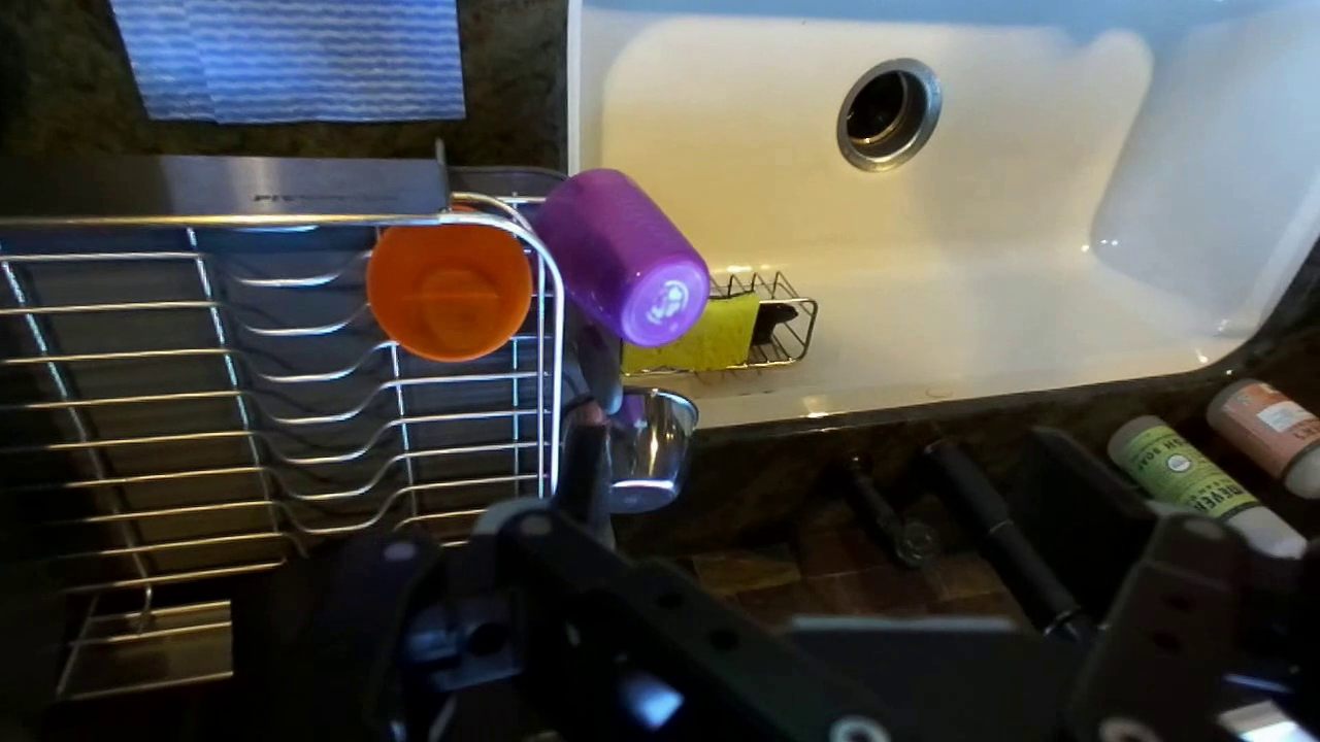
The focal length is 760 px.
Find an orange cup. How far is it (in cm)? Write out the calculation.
Location: (451, 294)
Edges: (366, 293), (532, 293)
Apparent size = 532 - 366 = 166 px
Physical size ≈ 7.8 cm
Depth = focal length × physical size / apparent size = 760 × 7.8 / 166 = 35.7 cm
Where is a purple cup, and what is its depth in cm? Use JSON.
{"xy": [624, 259], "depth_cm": 36.9}
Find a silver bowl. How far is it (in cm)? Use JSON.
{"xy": [657, 445], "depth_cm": 44.6}
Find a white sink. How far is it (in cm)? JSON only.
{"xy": [928, 227], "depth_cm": 85.3}
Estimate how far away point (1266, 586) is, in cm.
11.0
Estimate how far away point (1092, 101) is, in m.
0.808
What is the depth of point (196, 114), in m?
0.400
